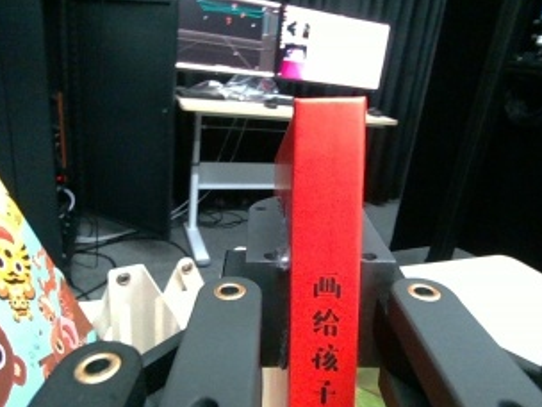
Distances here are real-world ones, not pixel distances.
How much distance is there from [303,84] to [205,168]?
2.303 ft

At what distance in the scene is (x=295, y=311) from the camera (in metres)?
0.071

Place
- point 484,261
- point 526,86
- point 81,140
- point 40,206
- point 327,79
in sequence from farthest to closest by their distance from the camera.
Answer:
point 327,79 → point 81,140 → point 526,86 → point 40,206 → point 484,261

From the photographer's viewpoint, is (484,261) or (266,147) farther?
(266,147)

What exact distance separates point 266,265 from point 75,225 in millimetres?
1880

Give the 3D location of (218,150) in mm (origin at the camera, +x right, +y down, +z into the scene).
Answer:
(-296, -297, 2177)

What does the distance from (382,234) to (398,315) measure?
233.7 cm

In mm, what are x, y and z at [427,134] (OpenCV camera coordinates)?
(642, -283, 1591)

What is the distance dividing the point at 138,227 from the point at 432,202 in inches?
52.07

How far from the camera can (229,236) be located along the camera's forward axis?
2.085 metres

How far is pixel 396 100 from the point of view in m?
2.585

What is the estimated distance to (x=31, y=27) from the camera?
1151 millimetres

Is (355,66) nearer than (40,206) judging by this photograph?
No

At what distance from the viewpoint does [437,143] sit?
162.0 centimetres

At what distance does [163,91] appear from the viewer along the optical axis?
4.885 ft

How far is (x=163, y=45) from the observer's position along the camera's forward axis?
143.5cm

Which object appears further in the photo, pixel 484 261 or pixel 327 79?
pixel 327 79

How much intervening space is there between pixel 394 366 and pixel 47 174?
1.485 m

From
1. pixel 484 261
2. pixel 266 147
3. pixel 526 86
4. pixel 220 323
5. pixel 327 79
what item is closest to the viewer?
pixel 220 323

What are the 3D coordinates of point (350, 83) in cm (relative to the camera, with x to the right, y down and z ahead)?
(42.9, -65.1, 208.7)

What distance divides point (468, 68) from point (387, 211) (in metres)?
1.316

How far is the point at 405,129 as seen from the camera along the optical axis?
2698mm

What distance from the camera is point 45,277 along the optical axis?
221 millimetres
